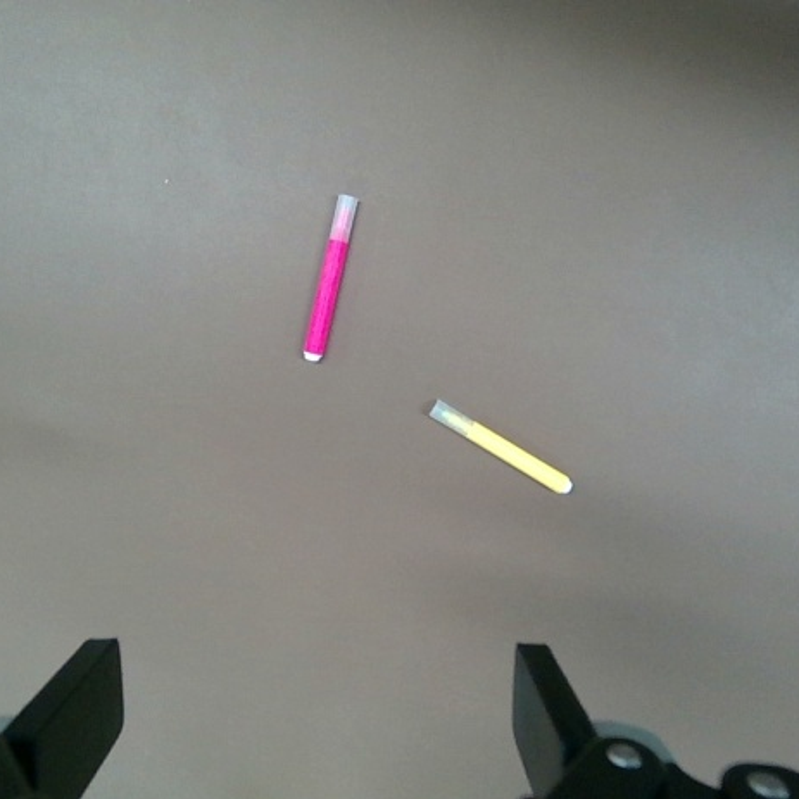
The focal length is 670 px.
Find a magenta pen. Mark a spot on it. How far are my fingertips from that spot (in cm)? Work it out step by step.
Where the fingertips would meet: pixel (326, 660), depth ≈ 16.4 cm
Magenta pen: pixel (333, 266), depth ≈ 53.4 cm
Forward = object depth - fingertip depth = 53.4 - 16.4 = 37.0 cm
Right of the fingertips ≈ -1.8 cm
Down from the fingertips ≈ -18.0 cm
Total distance = √(forward² + right² + down²) = √(37.0² + (-1.8)² + (-18.0)²) = 41.2 cm
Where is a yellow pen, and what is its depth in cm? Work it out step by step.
Pixel: (452, 418)
Edges: (434, 408), (570, 489)
Size in pixels = √((570 - 434)² + (489 - 408)²) = 158 px
Actual size ≈ 13.4 cm
Depth = focal length × actual size / size in pixels = 670 × 13.4 / 158 = 56.8 cm
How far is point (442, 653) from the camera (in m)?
0.591
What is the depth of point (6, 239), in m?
0.548
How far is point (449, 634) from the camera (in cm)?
58.8
